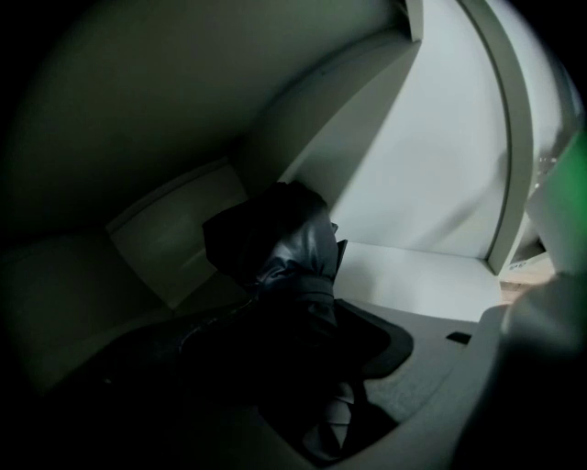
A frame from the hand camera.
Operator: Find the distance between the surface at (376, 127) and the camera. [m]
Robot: 0.092 m.
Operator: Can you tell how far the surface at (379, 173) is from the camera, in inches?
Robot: 4.6 in.
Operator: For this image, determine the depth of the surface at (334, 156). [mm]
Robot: 136 mm.
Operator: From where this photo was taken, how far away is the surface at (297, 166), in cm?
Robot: 17.7 cm.
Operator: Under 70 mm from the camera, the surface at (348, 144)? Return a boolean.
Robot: False
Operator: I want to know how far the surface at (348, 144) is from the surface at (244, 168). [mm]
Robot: 215 mm.
